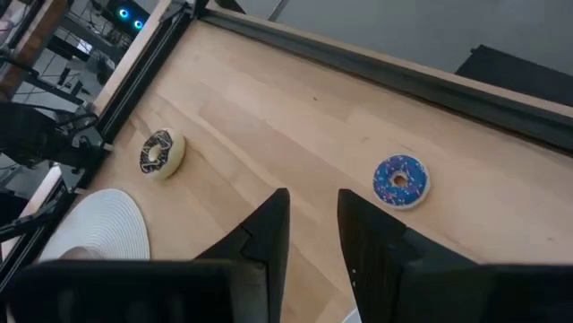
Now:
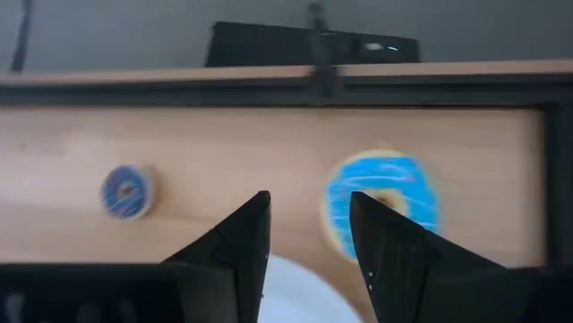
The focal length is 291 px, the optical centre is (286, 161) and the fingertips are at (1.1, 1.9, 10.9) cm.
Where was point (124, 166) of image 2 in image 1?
[406, 157]
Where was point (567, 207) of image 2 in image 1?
out of view
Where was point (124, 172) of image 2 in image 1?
[405, 163]
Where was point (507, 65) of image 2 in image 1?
out of view
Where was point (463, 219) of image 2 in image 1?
out of view
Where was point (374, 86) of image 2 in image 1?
out of view
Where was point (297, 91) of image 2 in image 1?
out of view
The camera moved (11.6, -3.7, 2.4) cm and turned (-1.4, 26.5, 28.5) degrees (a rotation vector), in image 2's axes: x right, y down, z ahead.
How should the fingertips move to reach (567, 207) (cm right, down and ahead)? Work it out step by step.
In image 1: out of view, so can't triangulate
Estimated depth ≈ 18.5 cm
Right of the camera ≈ 18.1 cm
Down from the camera ≈ 3.0 cm
Offset = (right, down, depth) - fingertips = (18.1, 3.0, 18.5) - (1.1, 1.9, 10.9) = (17.0, 1.1, 7.6) cm
Would closing now pinch that exact spot? no
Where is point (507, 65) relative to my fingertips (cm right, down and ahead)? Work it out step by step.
In image 1: out of view, so can't triangulate
Estimated depth ≈ 19.8 cm
Right of the camera ≈ 15.3 cm
Down from the camera ≈ -6.7 cm
Offset = (right, down, depth) - fingertips = (15.3, -6.7, 19.8) - (1.1, 1.9, 10.9) = (14.2, -8.6, 8.9) cm
Would closing now pinch that exact spot? no
